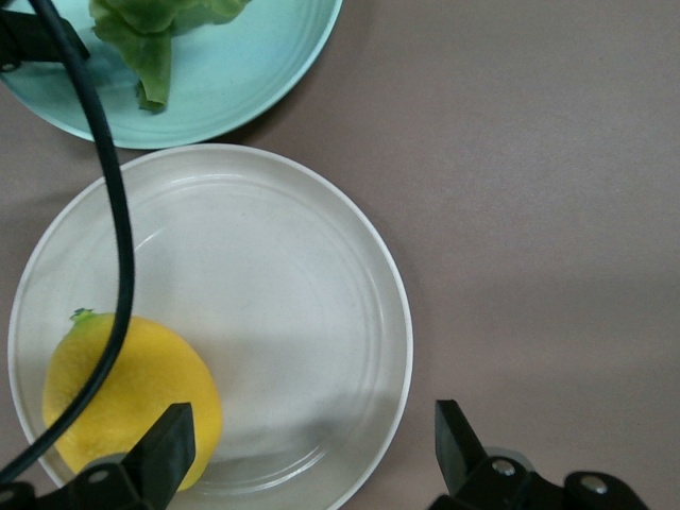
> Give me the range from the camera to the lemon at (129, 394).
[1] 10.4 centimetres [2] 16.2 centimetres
[2]
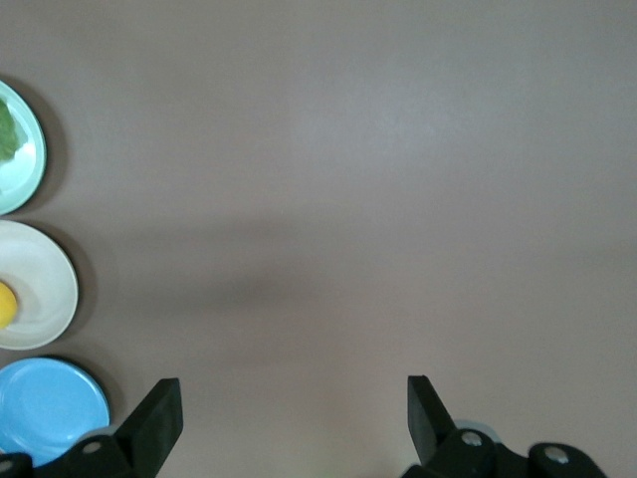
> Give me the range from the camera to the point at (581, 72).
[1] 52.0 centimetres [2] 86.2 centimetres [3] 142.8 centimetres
[1]
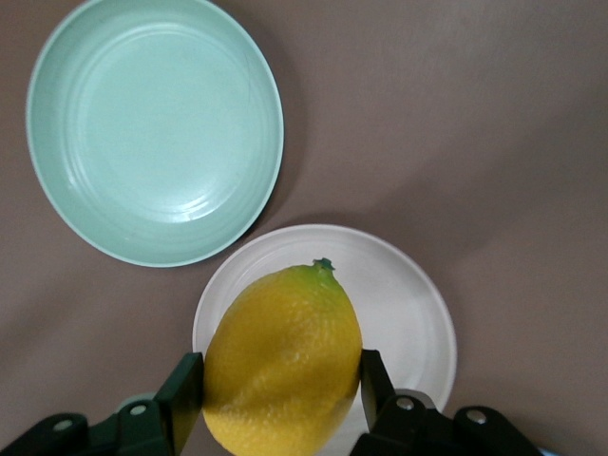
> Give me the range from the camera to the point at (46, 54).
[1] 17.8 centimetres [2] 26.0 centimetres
[2]
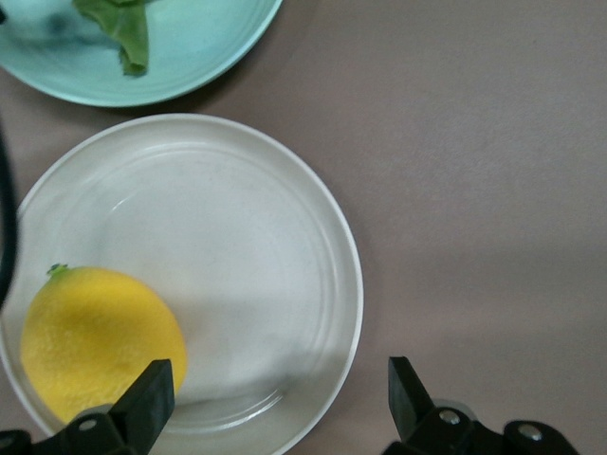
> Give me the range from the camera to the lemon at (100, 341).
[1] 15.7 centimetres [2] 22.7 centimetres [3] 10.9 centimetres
[1]
